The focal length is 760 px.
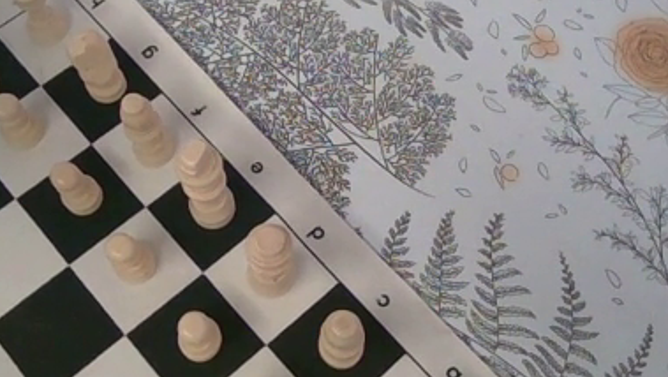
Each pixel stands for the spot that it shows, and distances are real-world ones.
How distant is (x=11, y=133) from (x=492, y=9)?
216mm

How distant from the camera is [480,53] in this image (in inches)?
13.28

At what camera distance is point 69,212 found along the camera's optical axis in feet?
0.987

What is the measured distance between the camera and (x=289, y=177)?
0.309m

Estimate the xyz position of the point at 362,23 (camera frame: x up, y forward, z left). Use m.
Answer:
(0.074, 0.341, -0.013)

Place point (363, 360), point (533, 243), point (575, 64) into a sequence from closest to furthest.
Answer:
point (363, 360) < point (533, 243) < point (575, 64)

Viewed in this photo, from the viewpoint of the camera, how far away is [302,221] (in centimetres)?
30.3

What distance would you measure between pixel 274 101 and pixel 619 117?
5.87 inches

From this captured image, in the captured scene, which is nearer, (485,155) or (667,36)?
(485,155)

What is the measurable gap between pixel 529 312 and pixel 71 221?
0.183 m

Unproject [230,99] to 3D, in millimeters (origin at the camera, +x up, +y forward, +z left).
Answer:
(38, 325, 45)

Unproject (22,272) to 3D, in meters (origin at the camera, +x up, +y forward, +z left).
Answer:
(-0.032, 0.291, 0.121)

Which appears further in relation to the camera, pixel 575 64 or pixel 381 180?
pixel 575 64

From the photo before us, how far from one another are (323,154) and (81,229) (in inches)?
4.00

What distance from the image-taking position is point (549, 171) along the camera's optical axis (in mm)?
316

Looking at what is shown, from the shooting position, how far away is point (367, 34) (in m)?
0.339

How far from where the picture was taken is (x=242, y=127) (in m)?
0.317

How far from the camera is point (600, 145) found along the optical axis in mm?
322

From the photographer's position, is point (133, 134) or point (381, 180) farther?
point (381, 180)

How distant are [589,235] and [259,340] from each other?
0.138 metres

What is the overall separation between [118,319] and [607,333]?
0.611ft

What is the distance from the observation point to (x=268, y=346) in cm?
28.3

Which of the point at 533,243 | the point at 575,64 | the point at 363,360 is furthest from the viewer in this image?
the point at 575,64
